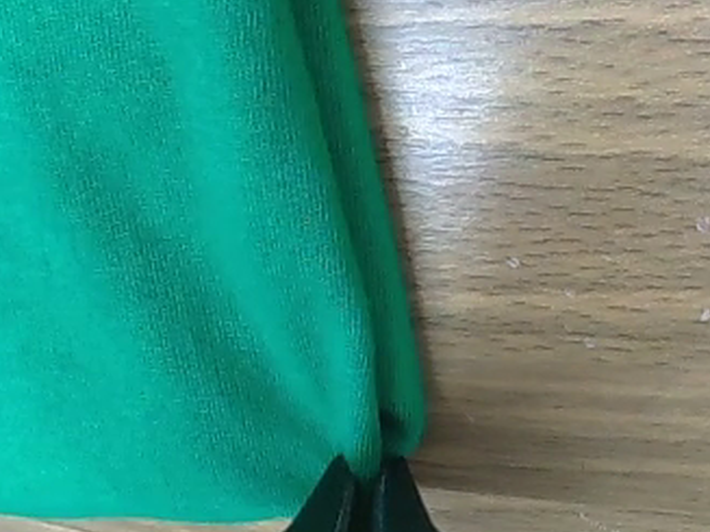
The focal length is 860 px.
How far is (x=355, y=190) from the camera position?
0.393ft

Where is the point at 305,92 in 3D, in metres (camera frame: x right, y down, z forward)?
(-0.006, -0.022, 0.113)

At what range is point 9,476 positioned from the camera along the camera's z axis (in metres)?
0.180

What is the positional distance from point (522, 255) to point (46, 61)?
0.072 metres

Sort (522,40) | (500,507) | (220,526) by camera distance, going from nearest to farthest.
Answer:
(522,40), (500,507), (220,526)

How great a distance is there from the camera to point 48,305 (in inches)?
5.91

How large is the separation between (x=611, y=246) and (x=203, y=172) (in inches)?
2.27

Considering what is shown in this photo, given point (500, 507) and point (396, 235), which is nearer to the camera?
point (396, 235)

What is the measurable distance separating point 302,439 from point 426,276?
0.130 feet

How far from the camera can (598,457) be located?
0.131 meters

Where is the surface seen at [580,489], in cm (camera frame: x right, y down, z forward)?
(3.7, 3.7, 13.6)

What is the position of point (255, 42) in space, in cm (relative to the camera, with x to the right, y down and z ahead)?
(-1.2, -2.7, 11.0)

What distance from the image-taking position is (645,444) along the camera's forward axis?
127 mm

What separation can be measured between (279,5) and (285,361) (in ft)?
0.182

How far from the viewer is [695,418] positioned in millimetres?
121

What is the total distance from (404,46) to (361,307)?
0.122 ft

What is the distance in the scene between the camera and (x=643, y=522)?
13.5cm

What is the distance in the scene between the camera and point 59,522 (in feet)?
0.656

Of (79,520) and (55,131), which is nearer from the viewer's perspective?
(55,131)

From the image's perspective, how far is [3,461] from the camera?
178mm

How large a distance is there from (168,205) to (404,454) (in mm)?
55

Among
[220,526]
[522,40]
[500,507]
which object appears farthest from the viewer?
[220,526]

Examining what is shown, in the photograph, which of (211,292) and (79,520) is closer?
(211,292)
